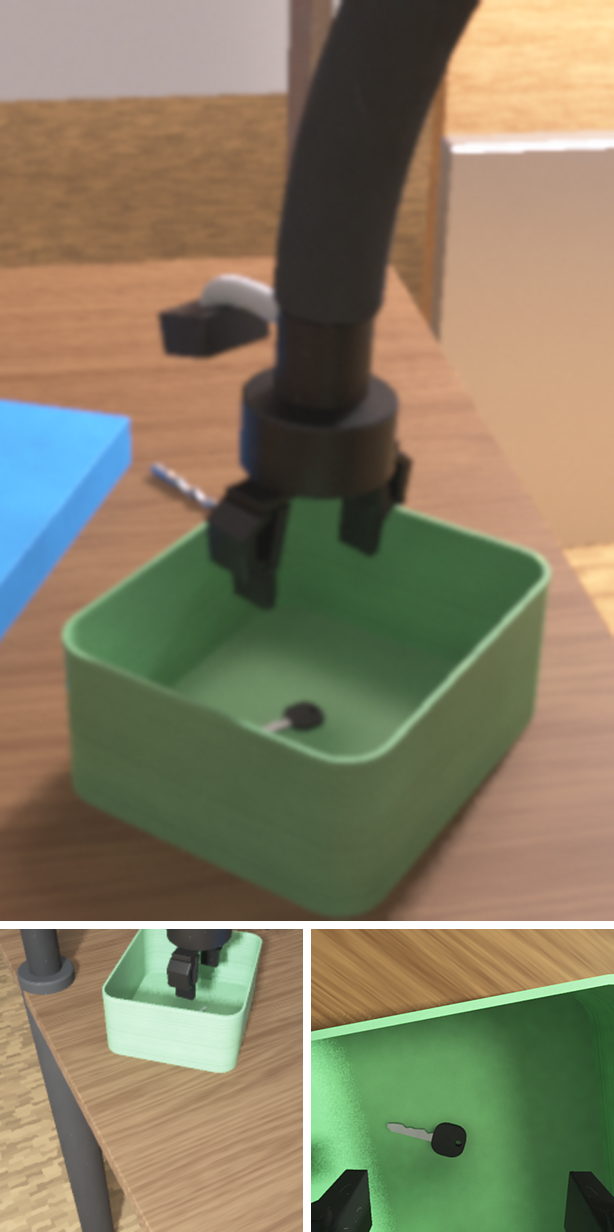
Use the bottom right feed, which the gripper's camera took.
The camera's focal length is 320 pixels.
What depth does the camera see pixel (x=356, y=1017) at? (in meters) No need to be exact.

0.18 m

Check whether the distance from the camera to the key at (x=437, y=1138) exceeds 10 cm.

yes

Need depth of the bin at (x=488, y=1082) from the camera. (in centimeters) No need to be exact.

18 cm

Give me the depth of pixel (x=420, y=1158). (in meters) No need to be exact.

0.20 m

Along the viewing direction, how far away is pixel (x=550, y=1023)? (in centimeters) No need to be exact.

17 cm

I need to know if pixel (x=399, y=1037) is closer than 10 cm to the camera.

no

